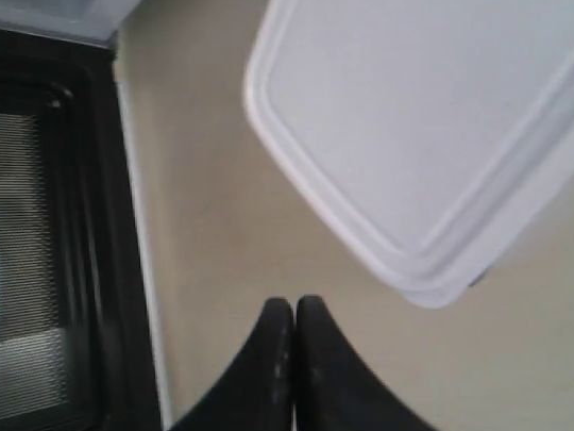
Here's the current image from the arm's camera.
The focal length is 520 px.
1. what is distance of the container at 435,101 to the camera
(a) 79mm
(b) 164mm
b
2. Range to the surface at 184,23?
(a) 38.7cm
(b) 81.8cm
a
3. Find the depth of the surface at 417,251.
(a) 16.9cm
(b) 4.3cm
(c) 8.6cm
a
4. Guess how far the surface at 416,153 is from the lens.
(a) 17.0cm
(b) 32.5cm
a
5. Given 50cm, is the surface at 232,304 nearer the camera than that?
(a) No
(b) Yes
b
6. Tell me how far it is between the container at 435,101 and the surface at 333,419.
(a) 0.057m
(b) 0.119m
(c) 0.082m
b
